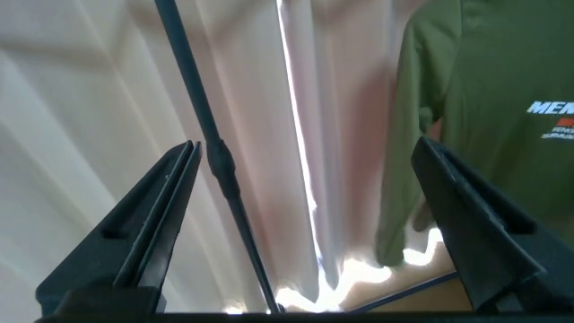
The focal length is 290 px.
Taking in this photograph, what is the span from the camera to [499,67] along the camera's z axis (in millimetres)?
401

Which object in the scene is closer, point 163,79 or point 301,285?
point 163,79

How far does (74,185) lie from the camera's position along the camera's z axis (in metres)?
0.564

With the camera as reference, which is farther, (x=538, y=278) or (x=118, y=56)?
(x=118, y=56)

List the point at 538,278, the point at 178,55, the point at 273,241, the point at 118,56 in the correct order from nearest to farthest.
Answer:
the point at 538,278 < the point at 178,55 < the point at 118,56 < the point at 273,241

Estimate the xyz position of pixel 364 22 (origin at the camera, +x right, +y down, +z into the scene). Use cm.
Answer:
(15.0, -25.9, 54.8)

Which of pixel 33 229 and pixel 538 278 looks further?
pixel 33 229

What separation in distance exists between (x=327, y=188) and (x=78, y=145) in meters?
0.521

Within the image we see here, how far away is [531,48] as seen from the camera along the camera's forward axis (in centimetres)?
37.1

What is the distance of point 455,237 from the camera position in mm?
124

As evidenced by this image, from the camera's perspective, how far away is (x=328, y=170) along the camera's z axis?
2.293 ft

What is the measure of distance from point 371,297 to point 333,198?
0.481m

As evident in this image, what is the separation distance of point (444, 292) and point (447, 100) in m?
0.811

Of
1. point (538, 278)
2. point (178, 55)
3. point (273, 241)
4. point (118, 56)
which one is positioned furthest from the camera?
point (273, 241)

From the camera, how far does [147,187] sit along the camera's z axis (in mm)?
119

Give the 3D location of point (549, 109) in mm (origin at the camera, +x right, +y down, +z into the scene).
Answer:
(358, -69, 394)

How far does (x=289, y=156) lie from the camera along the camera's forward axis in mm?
646

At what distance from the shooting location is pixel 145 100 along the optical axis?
1.702 ft

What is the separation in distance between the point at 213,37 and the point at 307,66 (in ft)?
0.558

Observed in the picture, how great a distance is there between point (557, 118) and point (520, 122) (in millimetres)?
39

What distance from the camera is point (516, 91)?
40.3 cm

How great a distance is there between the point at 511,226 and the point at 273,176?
1.972 feet

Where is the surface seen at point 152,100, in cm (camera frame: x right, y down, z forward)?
(-23.1, -10.6, 51.4)
